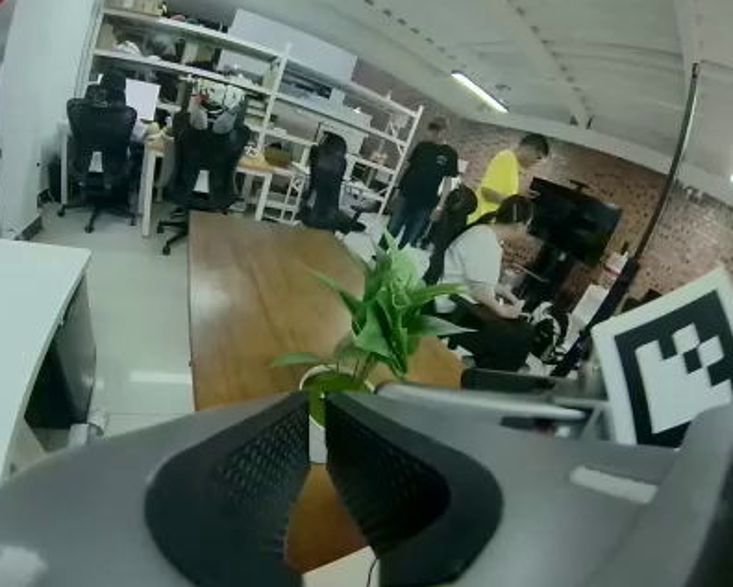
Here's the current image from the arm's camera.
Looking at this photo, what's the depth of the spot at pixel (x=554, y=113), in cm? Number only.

355

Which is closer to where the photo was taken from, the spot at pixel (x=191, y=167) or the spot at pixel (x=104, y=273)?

spot at pixel (x=104, y=273)

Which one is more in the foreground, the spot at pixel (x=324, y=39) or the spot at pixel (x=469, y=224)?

spot at pixel (x=469, y=224)

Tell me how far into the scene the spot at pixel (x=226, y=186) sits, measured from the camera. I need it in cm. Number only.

170

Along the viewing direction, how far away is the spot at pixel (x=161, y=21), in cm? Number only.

142

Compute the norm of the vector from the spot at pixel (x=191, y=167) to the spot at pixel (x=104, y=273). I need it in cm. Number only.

88

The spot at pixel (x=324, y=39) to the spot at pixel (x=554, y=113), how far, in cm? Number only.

366

